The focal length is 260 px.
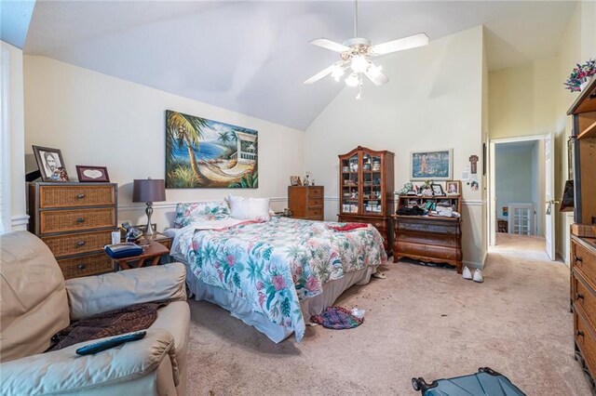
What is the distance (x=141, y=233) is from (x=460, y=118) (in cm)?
453

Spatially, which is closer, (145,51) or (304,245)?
(304,245)

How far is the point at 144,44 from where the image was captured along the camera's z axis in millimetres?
2793

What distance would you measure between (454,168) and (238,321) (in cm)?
372

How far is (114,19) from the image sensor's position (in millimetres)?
2359

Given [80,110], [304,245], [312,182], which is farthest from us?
[312,182]

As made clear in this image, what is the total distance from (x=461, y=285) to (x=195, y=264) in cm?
306

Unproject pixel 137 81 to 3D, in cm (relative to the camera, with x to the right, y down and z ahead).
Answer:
(-192, -140, 314)

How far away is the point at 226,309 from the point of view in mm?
2537

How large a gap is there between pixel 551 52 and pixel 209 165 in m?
5.79

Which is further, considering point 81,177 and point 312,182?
point 312,182

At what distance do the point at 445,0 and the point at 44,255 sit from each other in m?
4.51

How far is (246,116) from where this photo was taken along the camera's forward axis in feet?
14.6

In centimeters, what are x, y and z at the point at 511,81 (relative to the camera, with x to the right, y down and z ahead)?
(391, -214, 481)

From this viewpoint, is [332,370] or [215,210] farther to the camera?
[215,210]

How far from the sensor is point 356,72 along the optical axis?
2.62 metres

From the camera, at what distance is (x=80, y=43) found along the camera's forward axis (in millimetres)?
2537

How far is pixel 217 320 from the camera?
2379mm

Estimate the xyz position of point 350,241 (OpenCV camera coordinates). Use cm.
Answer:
(56, 46, 281)

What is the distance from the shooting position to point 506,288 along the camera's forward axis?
3051 mm

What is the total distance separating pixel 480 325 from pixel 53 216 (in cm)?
368

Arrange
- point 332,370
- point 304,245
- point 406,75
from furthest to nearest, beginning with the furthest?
point 406,75
point 304,245
point 332,370

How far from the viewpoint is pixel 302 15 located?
10.6 feet
